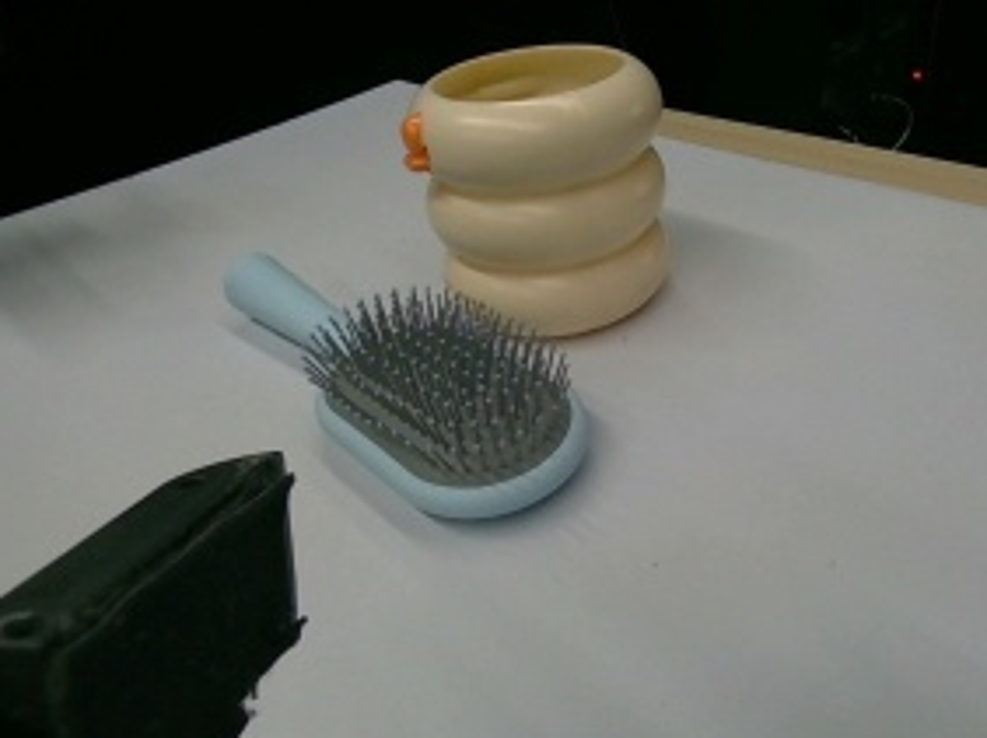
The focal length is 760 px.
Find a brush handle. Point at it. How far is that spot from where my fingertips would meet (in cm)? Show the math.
Where the fingertips would meet: at (647, 464), depth ~ 11.2 cm
Brush handle: at (271, 295), depth ~ 34.2 cm
Ahead = object depth - fingertip depth = 34.2 - 11.2 = 23.0 cm
Right of the fingertips ~ -15.1 cm
Down from the fingertips ~ -6.2 cm
Straight-line distance = sqrt(ahead**2 + right**2 + down**2) = sqrt(23.0**2 + (-15.1)**2 + (-6.2)**2) = 28.2 cm
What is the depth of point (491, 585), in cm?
22.9
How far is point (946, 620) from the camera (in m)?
0.201
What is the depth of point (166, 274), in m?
0.429
